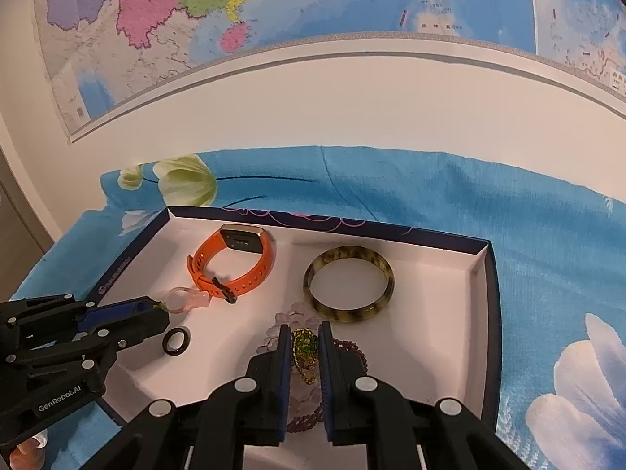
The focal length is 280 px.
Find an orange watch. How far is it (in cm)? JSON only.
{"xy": [247, 239], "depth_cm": 21.6}
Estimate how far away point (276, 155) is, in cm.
27.5
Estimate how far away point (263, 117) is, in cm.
26.1
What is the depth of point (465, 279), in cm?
16.9
